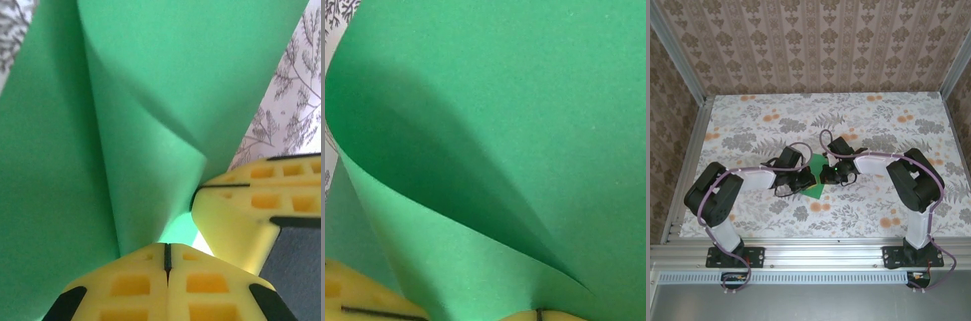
Compute the depth of the paper at pixel (634, 90) in camera coordinates.

6.6 centimeters

distance from the paper at pixel (634, 90) to pixel (392, 162)?

7.1 centimeters

If I'm looking through this camera, how far away is pixel (454, 72)?

9.1 centimeters

closest to cam between pixel (355, 199) and pixel (423, 139)?

pixel (423, 139)

